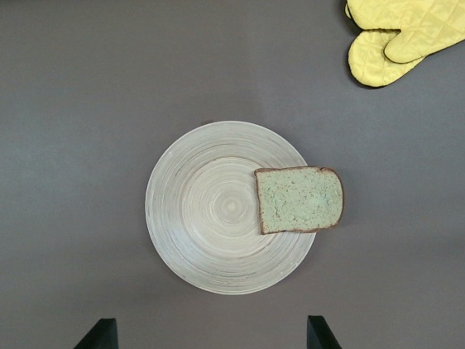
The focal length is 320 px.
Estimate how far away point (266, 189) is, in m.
0.551
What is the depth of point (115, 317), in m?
0.614
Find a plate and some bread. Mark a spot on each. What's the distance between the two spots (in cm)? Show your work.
Plate: pixel (201, 198), depth ~ 58.1 cm
Bread: pixel (300, 198), depth ~ 52.9 cm
Offset across the image ~ 16.9 cm
Depth offset = 58.1 - 52.9 = 5.2 cm
Straight-line distance = sqrt(offset across the image**2 + depth offset**2) = sqrt(16.9**2 + 5.2**2) = 17.7 cm
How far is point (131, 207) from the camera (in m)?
0.598
